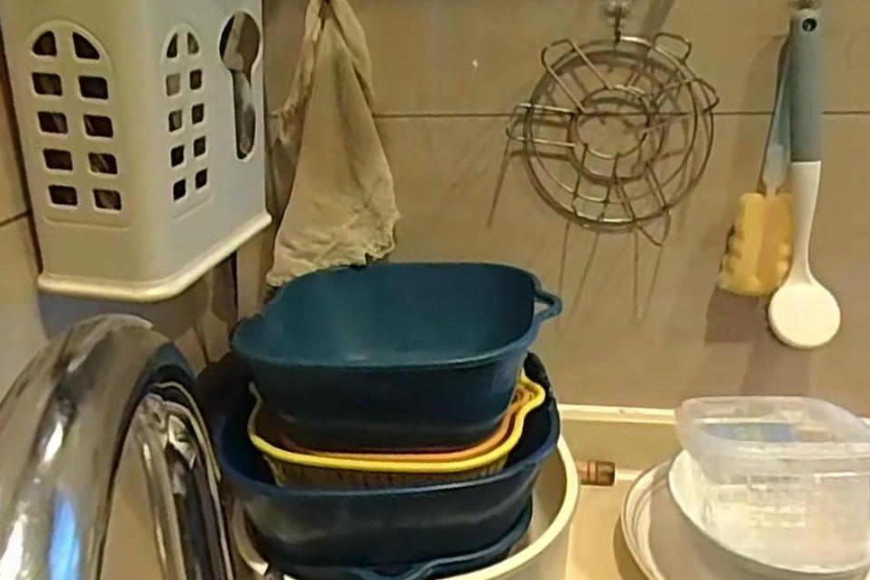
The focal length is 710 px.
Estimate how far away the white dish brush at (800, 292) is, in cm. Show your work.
Opposite edges: (804, 8), (804, 349)
Real size parallel to the image plane ≈ 26.9 cm
Apparent size = 349 − 8 = 341 px
Depth = focal length × real size / apparent size = 710 × 26.9 / 341 = 56.0 cm
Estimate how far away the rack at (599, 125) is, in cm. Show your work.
Opposite edges: (507, 136), (713, 136)
Real size parallel to the image plane ≈ 17.2 cm
Apparent size = 713 − 507 = 206 px
Depth = focal length × real size / apparent size = 710 × 17.2 / 206 = 59.3 cm
